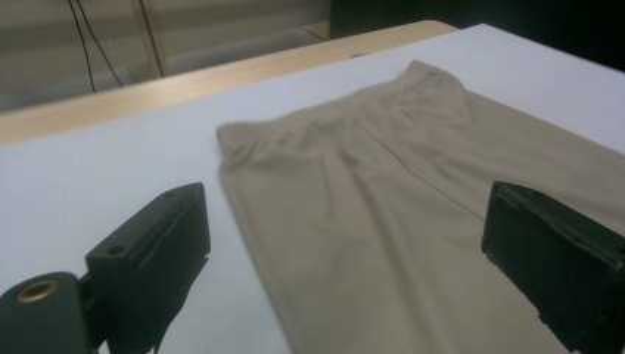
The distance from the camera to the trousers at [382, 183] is 0.251 m.
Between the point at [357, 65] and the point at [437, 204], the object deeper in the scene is the point at [357, 65].
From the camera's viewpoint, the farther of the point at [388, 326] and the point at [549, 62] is the point at [549, 62].
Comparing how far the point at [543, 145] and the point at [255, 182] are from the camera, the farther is the point at [543, 145].
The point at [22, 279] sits 0.181 m from the camera.
